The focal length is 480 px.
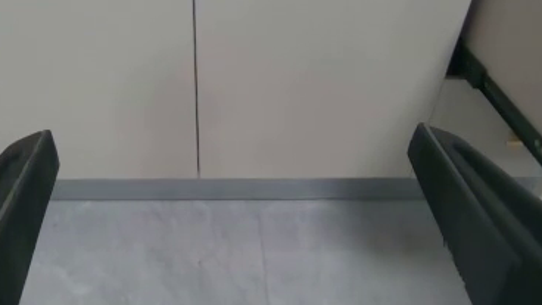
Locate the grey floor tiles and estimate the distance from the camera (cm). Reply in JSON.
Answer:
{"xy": [217, 277], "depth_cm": 89.3}

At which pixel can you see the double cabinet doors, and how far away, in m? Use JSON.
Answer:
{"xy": [202, 27], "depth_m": 0.737}

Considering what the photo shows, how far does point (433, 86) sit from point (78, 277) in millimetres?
728

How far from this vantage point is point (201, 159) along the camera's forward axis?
91.6 cm

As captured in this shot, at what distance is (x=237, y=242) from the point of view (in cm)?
96.7

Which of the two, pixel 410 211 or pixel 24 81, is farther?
pixel 410 211

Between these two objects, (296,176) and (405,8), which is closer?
(405,8)

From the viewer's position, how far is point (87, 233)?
0.94m

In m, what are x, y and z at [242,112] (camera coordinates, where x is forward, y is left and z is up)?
(0.854, 0.054, 0.071)

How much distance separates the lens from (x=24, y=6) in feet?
2.20

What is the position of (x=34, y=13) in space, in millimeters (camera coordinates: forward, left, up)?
(681, 358, 212)

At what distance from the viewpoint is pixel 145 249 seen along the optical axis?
36.45 inches

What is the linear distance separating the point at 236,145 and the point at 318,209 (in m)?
0.27

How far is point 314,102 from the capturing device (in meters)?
0.86

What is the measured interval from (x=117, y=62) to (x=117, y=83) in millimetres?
41

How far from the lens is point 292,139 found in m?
0.91

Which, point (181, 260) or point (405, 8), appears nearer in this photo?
point (405, 8)

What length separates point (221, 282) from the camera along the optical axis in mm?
885

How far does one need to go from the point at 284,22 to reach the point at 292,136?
228mm
